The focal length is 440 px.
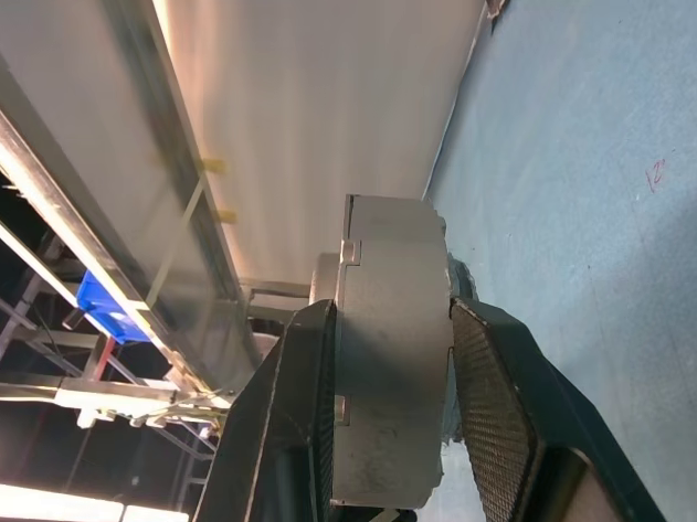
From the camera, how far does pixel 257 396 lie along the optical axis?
0.222 feet

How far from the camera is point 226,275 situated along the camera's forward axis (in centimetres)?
108.7

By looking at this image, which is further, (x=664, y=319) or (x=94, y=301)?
(x=94, y=301)

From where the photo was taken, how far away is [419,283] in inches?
3.84

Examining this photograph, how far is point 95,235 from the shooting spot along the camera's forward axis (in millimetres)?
500

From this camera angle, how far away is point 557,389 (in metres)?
0.066

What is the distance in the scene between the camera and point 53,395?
0.944m

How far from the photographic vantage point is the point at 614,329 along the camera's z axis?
7.89 inches

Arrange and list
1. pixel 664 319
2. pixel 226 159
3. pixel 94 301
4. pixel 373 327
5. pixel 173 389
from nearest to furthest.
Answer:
pixel 373 327 → pixel 664 319 → pixel 94 301 → pixel 226 159 → pixel 173 389

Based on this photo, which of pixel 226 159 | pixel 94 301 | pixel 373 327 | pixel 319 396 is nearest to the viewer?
pixel 319 396

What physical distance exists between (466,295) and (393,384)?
0.102 feet

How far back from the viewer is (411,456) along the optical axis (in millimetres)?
96

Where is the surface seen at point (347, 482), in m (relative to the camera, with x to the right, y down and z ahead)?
(0.000, 0.050, 0.098)

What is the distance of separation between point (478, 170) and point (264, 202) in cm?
50.3

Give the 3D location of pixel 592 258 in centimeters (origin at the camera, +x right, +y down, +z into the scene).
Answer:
(12.9, -0.1, 23.0)

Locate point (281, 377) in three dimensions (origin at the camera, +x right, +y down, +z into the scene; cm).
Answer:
(-1.1, 1.9, 6.9)

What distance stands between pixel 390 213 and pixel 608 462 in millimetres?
79

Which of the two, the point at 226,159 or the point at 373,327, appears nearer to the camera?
the point at 373,327

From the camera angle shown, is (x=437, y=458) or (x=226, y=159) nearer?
(x=437, y=458)

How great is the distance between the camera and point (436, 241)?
0.357ft

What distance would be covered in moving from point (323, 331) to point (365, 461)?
0.123ft

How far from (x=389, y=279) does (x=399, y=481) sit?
0.046m
